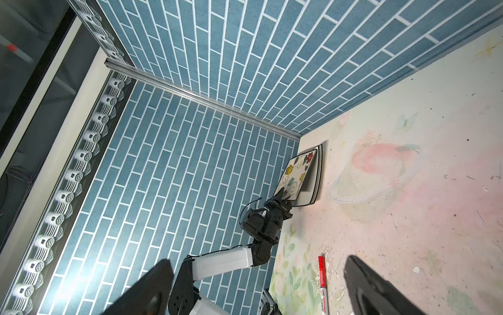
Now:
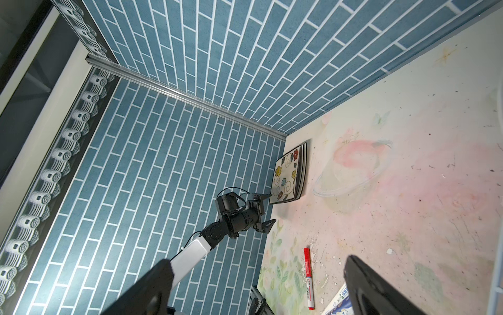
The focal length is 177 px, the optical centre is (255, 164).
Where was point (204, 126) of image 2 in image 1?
[217, 127]
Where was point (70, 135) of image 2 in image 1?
[90, 136]
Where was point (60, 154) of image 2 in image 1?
[81, 155]
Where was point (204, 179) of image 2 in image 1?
[217, 180]
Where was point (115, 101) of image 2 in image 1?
[132, 103]
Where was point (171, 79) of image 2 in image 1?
[185, 80]
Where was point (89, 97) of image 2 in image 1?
[108, 100]
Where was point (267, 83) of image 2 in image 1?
[281, 83]
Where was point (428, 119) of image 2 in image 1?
[466, 122]
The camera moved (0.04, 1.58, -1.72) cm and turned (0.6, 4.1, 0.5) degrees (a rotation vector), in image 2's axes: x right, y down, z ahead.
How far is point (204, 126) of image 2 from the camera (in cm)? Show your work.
Same point in image 1: (217, 127)
Lens distortion: small
With the camera's turn undone = (217, 127) rotated by (-0.6, -4.1, -0.5) degrees = (203, 129)
Parallax in y = 129 − 126 = 3 px, too small to triangulate
Estimated depth ≈ 88.1 cm
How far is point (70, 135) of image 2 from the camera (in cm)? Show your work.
Same point in image 1: (90, 136)
Lens distortion: small
With the camera's turn undone = (90, 136) rotated by (-0.6, -4.1, -0.5) degrees = (65, 137)
Parallax in x = 65 − 70 = -5 px, too small to triangulate
Estimated depth ≈ 70.1 cm
